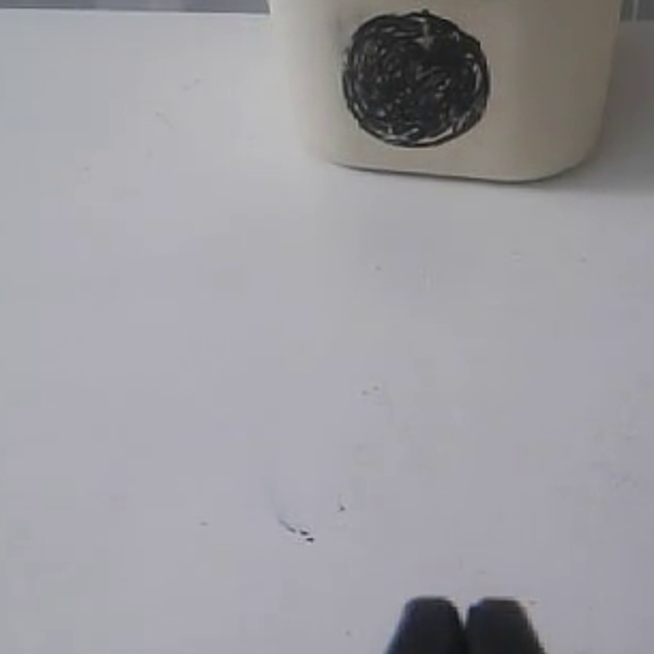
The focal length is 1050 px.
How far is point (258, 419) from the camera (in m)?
0.370
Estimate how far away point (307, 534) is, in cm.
32.7
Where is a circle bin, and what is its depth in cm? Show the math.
Position in the image: (444, 65)
Opposite edges: (284, 53), (612, 53)
Span in the image = 612 - 284 = 328 px
True span ~ 14.8 cm
Distance = focal length * true span / span in the image = 1050 * 14.8 / 328 = 47.4 cm
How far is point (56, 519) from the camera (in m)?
0.330
